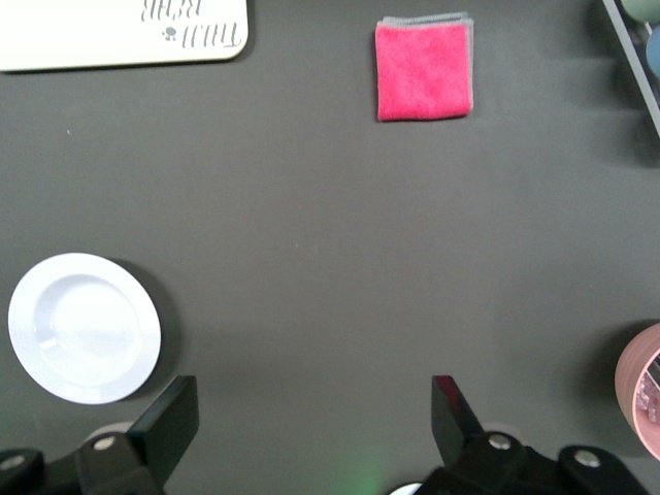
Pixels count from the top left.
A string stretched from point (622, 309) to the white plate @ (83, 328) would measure 767 millimetres.
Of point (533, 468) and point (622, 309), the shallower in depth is point (533, 468).
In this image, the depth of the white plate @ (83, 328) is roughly 581 millimetres.
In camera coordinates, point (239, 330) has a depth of 579 millimetres.
